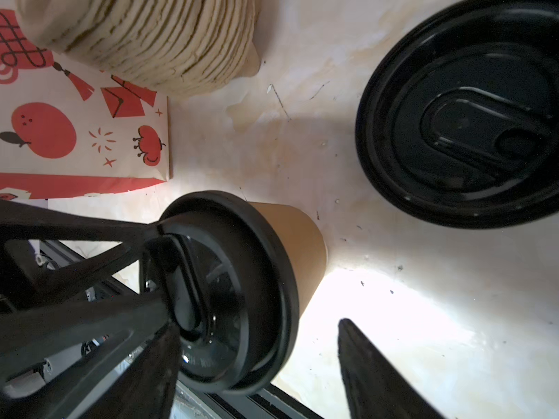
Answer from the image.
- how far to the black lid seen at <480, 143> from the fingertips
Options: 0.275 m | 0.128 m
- 0.128 m
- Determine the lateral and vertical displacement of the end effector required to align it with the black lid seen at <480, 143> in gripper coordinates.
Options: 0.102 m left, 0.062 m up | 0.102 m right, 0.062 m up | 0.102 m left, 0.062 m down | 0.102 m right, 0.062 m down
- 0.102 m right, 0.062 m up
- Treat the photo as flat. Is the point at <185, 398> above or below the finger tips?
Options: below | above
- below
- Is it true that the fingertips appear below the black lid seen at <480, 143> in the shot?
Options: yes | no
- yes
